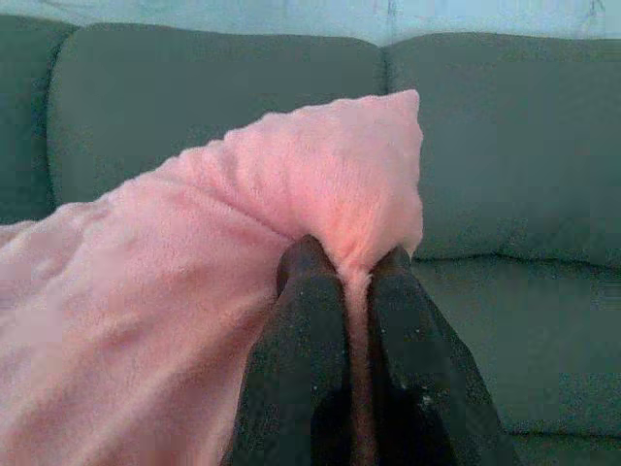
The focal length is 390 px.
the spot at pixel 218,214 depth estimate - 10.9 centimetres.
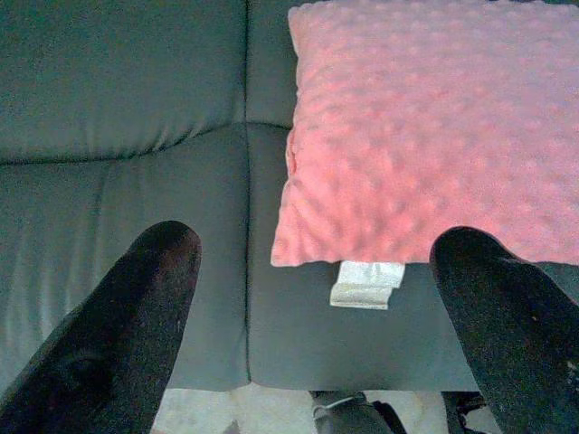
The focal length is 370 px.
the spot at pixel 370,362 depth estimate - 30.8 centimetres.
